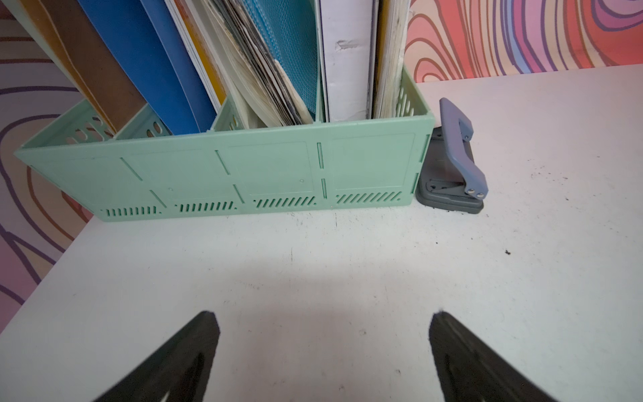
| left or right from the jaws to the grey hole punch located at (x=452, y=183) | right |
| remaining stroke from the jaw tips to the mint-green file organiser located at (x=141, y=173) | 11.6 cm |
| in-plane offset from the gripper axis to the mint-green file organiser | left: 15.2 cm, up: 2.0 cm |
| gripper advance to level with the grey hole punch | 13.3 cm |
